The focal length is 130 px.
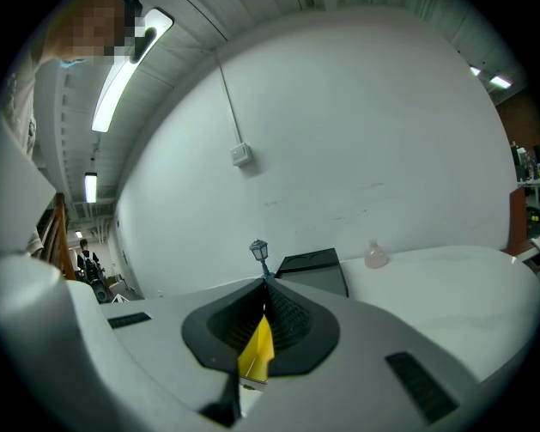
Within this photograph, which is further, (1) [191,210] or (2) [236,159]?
(1) [191,210]

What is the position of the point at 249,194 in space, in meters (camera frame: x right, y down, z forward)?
(-0.100, -0.104, 0.615)

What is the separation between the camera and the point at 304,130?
489 millimetres

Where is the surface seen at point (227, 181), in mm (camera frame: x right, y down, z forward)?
(-227, -182, 654)

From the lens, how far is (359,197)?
448 millimetres

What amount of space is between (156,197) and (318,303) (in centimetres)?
142.2

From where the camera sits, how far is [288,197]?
0.552 metres

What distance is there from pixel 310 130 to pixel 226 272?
2.873 ft

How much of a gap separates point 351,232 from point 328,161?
0.301 m

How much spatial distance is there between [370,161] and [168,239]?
4.736 feet

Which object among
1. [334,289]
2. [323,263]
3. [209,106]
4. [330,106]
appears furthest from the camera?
[209,106]

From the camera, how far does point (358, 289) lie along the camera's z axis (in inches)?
11.77

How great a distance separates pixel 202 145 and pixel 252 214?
21.94 inches

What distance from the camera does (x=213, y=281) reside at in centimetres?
79.1

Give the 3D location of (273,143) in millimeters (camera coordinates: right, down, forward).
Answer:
(16, -329, 545)

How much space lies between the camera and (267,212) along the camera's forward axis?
59.3 centimetres

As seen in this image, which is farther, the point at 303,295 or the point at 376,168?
the point at 376,168

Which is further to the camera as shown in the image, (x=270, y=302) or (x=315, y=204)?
(x=315, y=204)

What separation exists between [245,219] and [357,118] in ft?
2.248

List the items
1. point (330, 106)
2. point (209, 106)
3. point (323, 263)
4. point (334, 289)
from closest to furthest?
point (334, 289) < point (323, 263) < point (330, 106) < point (209, 106)

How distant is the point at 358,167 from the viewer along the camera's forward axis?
43.5 cm

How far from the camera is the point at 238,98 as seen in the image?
57.6 cm

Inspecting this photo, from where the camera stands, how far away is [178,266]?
0.941 meters
